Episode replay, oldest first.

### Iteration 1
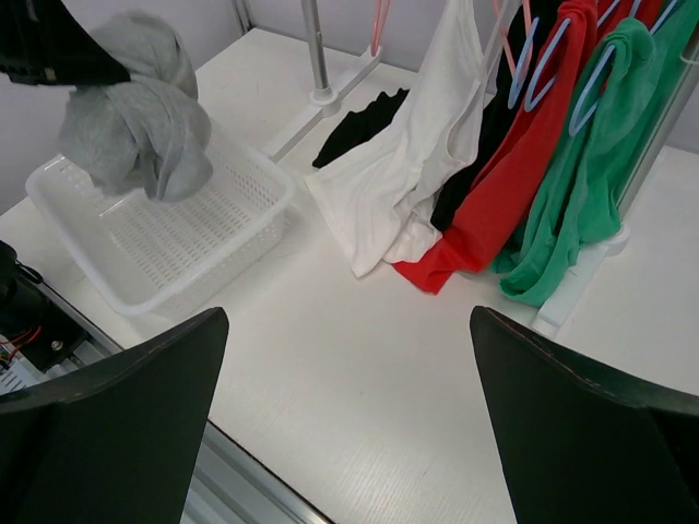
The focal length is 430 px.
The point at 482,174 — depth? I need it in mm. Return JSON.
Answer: {"answer_mm": 456}
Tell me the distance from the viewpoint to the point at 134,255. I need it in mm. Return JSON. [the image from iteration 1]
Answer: {"answer_mm": 640}
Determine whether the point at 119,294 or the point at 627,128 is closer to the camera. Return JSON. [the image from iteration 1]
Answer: {"answer": "point at 627,128"}

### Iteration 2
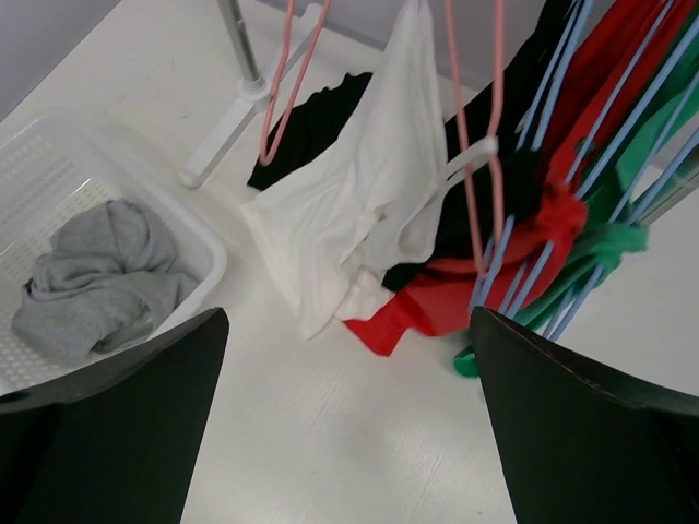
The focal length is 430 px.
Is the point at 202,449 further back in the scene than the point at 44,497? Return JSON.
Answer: {"answer": true}
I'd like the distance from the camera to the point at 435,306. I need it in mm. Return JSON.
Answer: {"answer_mm": 421}
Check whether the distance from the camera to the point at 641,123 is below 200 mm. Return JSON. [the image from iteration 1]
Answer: {"answer": false}

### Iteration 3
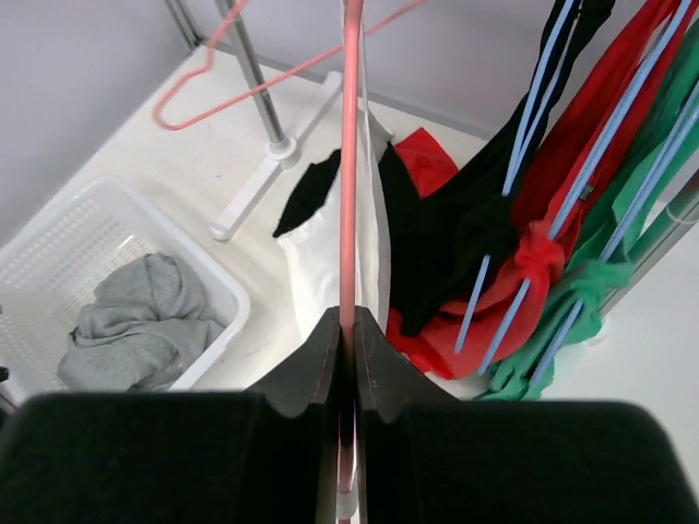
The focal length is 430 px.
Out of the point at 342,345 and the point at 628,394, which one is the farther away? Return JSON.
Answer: {"answer": "point at 628,394"}
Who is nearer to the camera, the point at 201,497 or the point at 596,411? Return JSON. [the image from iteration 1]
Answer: {"answer": "point at 596,411"}
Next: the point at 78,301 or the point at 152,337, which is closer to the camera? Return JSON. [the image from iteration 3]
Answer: {"answer": "point at 152,337"}
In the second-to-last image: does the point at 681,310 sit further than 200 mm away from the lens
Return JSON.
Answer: {"answer": true}
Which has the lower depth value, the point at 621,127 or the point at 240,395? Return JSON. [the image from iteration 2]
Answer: {"answer": "point at 621,127"}
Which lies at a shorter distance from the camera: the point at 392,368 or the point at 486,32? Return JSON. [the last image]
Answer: {"answer": "point at 392,368"}
